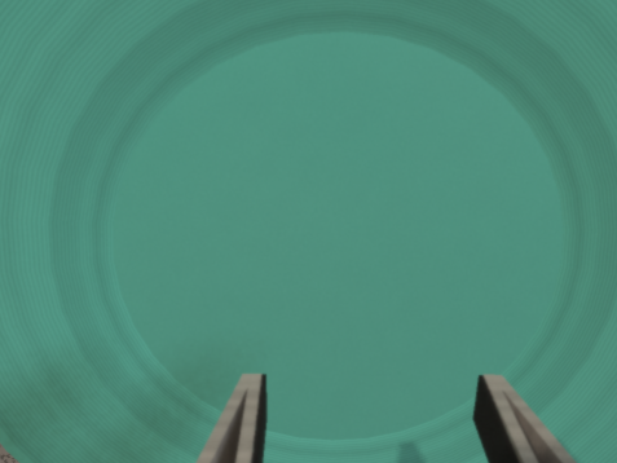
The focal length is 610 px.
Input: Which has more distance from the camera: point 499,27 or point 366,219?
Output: point 366,219
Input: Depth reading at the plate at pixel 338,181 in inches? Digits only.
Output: 6.1
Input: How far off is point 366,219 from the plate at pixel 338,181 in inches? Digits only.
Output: 0.5
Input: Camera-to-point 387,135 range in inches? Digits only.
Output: 5.9
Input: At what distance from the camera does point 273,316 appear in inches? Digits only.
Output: 6.7
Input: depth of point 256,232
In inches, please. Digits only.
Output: 6.3
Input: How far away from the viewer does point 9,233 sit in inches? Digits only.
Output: 6.0
